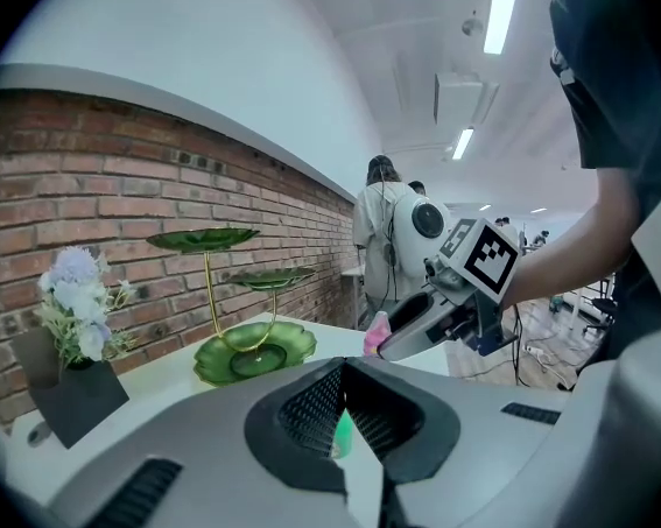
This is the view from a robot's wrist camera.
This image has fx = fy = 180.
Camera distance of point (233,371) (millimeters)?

281

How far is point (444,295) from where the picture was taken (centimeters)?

17.2

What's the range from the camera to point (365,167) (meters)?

1.851

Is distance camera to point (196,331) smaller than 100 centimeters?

yes

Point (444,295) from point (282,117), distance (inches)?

35.5

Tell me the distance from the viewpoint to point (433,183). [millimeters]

3534

